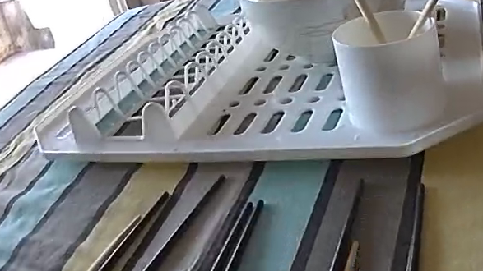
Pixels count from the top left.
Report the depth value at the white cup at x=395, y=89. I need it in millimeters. ~303 millimeters
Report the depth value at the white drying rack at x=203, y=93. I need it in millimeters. ~411 millimeters
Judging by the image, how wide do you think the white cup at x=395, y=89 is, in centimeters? ~6.3 centimeters
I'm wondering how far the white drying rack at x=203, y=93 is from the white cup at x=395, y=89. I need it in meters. ~0.178 meters
